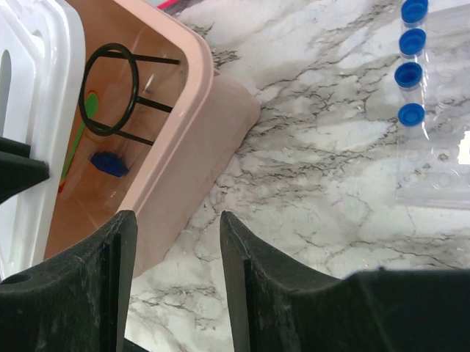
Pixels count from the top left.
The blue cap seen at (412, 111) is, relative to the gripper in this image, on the right.
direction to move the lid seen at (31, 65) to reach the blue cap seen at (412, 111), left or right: right
